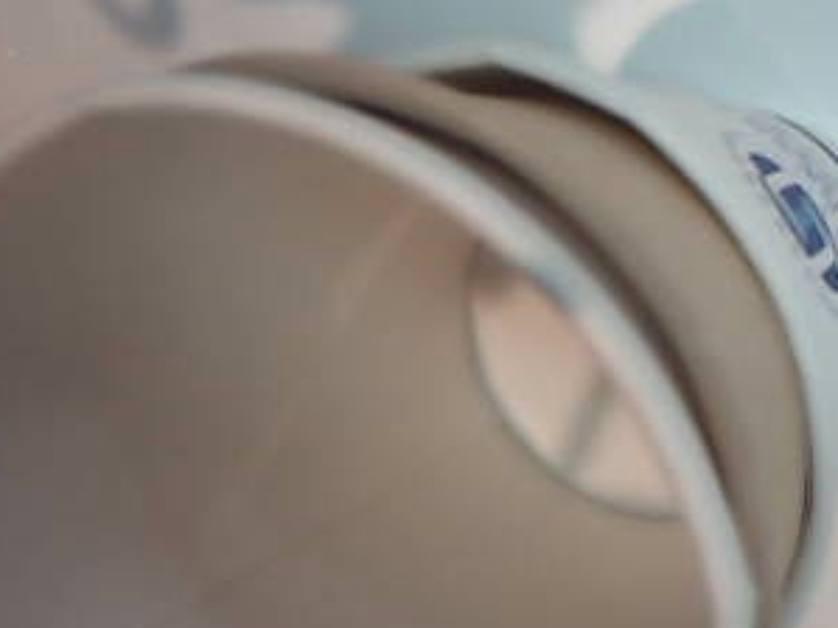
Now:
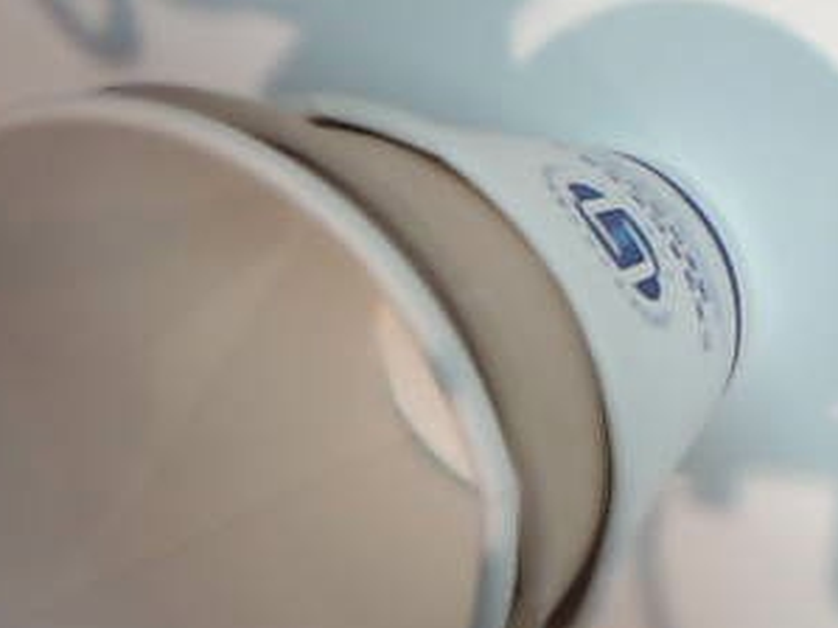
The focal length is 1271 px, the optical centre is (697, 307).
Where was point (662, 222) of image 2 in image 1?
[833, 199]
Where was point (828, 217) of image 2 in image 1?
out of view
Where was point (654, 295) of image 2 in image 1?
[837, 286]
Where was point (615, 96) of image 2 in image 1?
[734, 61]
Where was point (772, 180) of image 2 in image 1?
out of view
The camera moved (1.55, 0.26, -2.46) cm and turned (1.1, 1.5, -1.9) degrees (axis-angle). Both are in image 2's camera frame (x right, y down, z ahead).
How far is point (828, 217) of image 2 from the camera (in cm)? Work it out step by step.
Match in image 1: out of view, so can't triangulate
Depth by eye ≈ 20.6 cm
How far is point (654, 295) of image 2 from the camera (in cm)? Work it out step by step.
Match in image 1: (837, 286)
Lens distortion: small
Corrected for the turn = (837, 286) rotated by (-1.1, -1.5, 1.9) degrees = (804, 315)
Shift in x = 804 − 654 = 150 px
Pixels from centre = 804 − 697 = 107 px
Depth = (focal length × move right − pixels from centre × move ahead) / shift = (1271 × 1.55 − 107 × (-2.46)) / 150 = (1970.05 − (-263.22)) / 150 = 2233.27 / 150 = 14.9 cm
